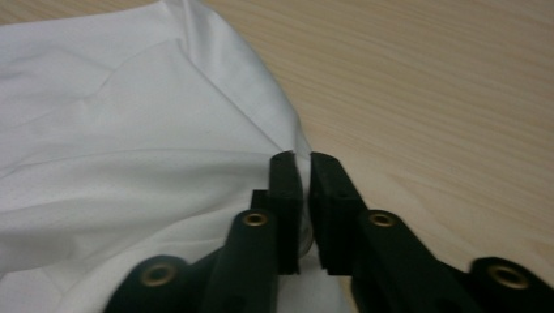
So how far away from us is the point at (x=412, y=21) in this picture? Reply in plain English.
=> From where the picture was taken, the point at (x=412, y=21) is about 25.8 cm away.
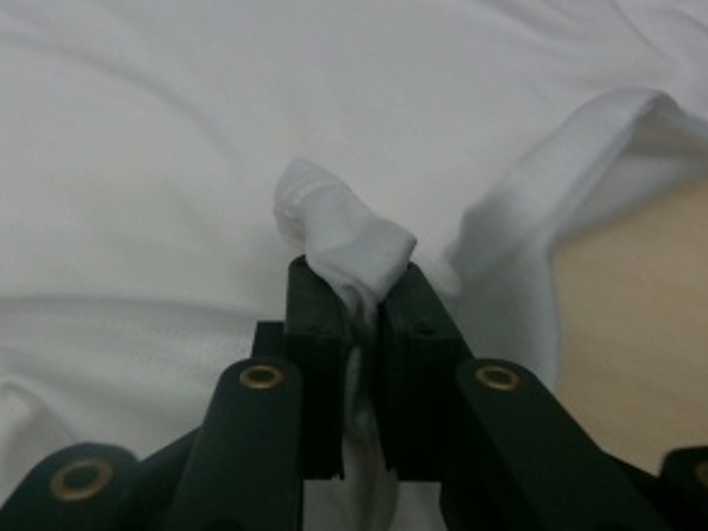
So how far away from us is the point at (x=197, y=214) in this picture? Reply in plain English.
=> From where the picture was taken, the point at (x=197, y=214) is about 17.9 cm away.
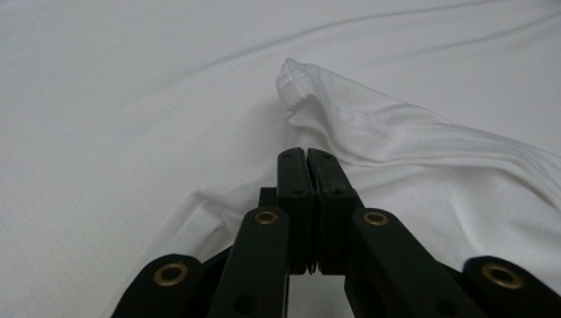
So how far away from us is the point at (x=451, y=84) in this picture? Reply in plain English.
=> From where the picture was taken, the point at (x=451, y=84) is about 22.2 cm away.
